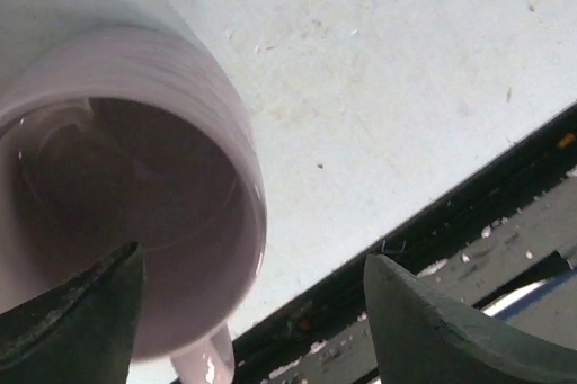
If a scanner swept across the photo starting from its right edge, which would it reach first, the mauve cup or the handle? the handle
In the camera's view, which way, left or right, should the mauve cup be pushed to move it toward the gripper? right
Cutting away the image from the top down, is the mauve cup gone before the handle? yes
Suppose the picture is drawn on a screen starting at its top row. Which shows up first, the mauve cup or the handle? the mauve cup
